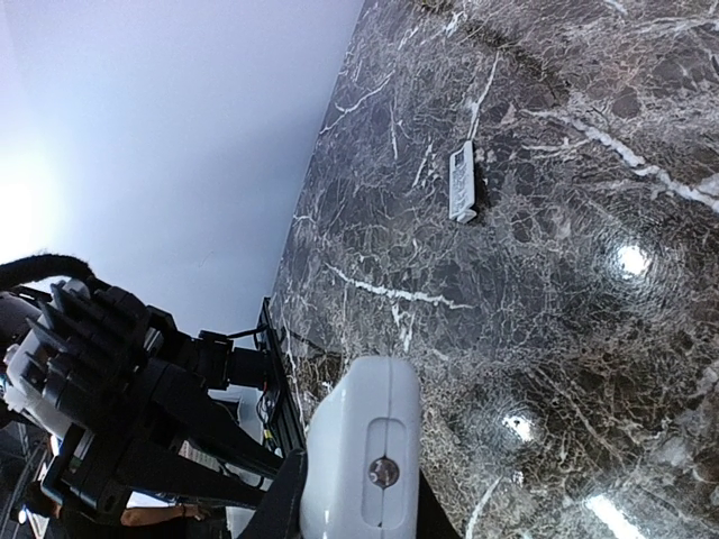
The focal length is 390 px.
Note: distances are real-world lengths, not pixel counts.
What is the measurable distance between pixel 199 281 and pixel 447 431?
25.57 inches

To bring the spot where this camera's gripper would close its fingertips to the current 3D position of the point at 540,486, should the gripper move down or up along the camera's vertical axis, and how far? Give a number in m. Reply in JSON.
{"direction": "down", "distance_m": 0.044}

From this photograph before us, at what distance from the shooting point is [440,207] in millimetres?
266

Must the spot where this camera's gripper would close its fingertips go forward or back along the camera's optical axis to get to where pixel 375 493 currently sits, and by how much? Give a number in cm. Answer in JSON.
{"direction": "back", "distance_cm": 3.8}

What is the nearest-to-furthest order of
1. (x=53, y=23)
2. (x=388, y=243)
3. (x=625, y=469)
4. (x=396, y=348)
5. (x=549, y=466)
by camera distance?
(x=625, y=469), (x=549, y=466), (x=396, y=348), (x=388, y=243), (x=53, y=23)

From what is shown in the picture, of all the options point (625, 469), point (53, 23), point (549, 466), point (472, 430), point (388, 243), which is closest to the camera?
point (625, 469)

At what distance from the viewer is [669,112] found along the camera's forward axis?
0.367 feet

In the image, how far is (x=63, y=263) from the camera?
0.257 feet

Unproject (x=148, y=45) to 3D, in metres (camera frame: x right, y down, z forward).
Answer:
(-0.369, -0.415, 0.561)

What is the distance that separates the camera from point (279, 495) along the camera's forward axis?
63 millimetres

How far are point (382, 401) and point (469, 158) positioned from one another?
0.21m

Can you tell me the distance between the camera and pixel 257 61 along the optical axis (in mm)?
626

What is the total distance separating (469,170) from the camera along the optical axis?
23.4 centimetres

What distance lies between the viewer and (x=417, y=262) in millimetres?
280

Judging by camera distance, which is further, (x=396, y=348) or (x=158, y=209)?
(x=158, y=209)

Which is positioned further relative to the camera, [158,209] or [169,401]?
[158,209]

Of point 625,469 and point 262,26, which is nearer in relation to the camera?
point 625,469

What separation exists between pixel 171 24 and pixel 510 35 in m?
0.63

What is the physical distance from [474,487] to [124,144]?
75.4 cm

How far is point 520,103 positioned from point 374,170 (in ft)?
0.67

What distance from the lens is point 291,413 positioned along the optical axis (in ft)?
1.56

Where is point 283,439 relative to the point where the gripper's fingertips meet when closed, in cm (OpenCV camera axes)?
(-8.9, 17.8, 38.9)

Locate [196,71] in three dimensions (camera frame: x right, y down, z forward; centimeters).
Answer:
(-28.0, -36.4, 60.3)

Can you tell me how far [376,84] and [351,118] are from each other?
7.7cm

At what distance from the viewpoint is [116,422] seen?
12.6cm

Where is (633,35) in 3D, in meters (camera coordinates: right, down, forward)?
(0.138, -0.114, 0.127)

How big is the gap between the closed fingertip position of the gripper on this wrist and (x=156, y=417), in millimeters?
96
